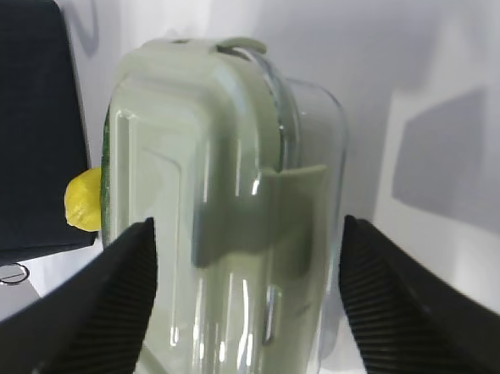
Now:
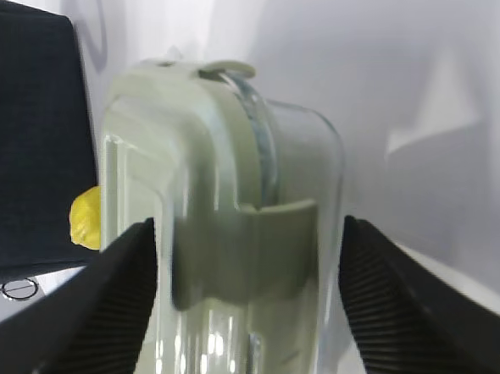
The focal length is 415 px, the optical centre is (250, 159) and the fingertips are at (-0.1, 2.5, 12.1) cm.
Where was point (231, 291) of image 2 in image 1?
[252, 245]
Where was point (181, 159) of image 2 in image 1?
[203, 129]
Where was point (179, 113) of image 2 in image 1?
[198, 87]
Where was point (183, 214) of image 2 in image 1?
[204, 181]
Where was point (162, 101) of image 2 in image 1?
[179, 75]
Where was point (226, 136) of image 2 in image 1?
[249, 106]
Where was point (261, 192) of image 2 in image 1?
[280, 157]
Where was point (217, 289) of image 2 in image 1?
[238, 245]
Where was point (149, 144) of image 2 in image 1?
[166, 117]
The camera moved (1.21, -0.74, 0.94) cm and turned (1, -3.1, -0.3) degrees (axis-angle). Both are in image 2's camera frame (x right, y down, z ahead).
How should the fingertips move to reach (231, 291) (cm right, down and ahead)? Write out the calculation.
Same point in image 1: (252, 245)
Lens distortion: small
Without the rotation = (252, 245) rotated by (-1, 3.1, 0.3) degrees = (274, 253)
Parallax in x = 274 - 231 = 43 px
Pixels from centre = 274 - 250 = 24 px
Depth = (focal length * move right - pixels from centre * move ahead) / parallax = (415 * 1.21 - 24 * 0.94) / 43 = (502.15 - 22.56) / 43 = 479.59 / 43 = 11.2 cm
Right of the camera = (x - centre x) * depth / focal length = (231 - 250) * 11.2 / 415 = -0.5 cm
Down from the camera = (y - centre y) * depth / focal length = (291 - 159) * 11.2 / 415 = 3.6 cm
Offset = (right, down, depth) - fingertips = (-0.5, 3.6, 11.2) - (-0.1, 2.5, 12.1) = (-0.4, 1.1, -0.9) cm
Between the fingers? yes
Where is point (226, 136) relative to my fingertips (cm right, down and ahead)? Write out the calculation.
Same point in image 1: (249, 106)
Lens distortion: small
Without the rotation = (249, 106) rotated by (-1, 3.1, 0.3) degrees = (272, 113)
Parallax in x = 272 - 226 = 46 px
Pixels from centre = 272 - 250 = 22 px
Depth = (focal length * move right - pixels from centre * move ahead) / parallax = (415 * 1.21 - 22 * 0.94) / 46 = (502.15 - 20.68) / 46 = 481.47 / 46 = 10.5 cm
Right of the camera = (x - centre x) * depth / focal length = (226 - 250) * 10.5 / 415 = -0.6 cm
Down from the camera = (y - centre y) * depth / focal length = (136 - 159) * 10.5 / 415 = -0.6 cm
Offset = (right, down, depth) - fingertips = (-0.6, -0.6, 10.5) - (-0.1, 2.5, 12.1) = (-0.5, -3.1, -1.6) cm
Between the fingers? no
